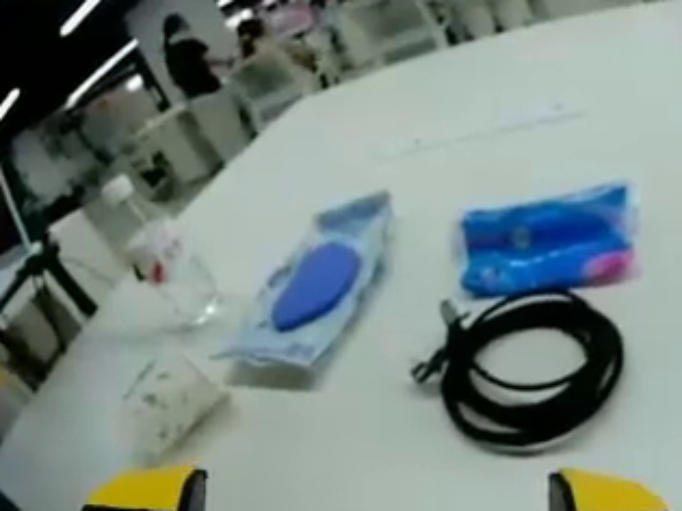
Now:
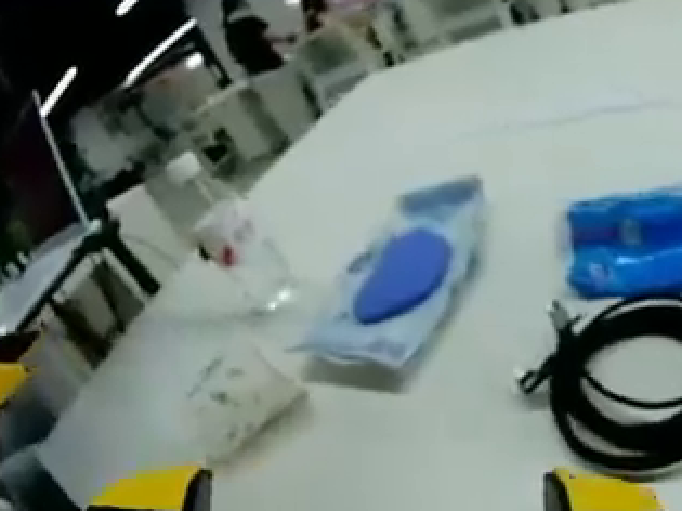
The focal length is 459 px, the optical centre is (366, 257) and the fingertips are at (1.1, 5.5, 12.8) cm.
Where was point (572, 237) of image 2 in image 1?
[467, 243]
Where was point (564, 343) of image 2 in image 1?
[453, 337]
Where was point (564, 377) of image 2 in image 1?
[454, 369]
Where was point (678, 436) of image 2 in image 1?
[557, 414]
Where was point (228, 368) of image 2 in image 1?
[158, 373]
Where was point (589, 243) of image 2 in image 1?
[483, 248]
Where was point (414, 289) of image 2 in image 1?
[325, 297]
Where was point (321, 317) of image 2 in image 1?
[244, 327]
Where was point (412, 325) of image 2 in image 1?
[323, 330]
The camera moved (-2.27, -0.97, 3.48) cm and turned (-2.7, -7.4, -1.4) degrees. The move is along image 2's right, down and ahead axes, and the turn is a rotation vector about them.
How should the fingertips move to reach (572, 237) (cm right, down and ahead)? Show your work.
In image 1: (467, 243)
Lens distortion: too large to triangulate
Estimated depth ≈ 30.0 cm
Right of the camera ≈ 14.5 cm
Down from the camera ≈ -1.5 cm
From the fingertips = (right, down, depth) - fingertips = (14.5, -1.5, 30.0) - (1.1, 5.5, 12.8) = (13.4, -7.0, 17.2) cm
Between the fingers? no
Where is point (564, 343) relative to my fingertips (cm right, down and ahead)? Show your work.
In image 1: (453, 337)
Lens distortion: too large to triangulate
Estimated depth ≈ 24.3 cm
Right of the camera ≈ 11.3 cm
Down from the camera ≈ 4.9 cm
From the fingertips = (right, down, depth) - fingertips = (11.3, 4.9, 24.3) - (1.1, 5.5, 12.8) = (10.2, -0.6, 11.5) cm
Between the fingers? no
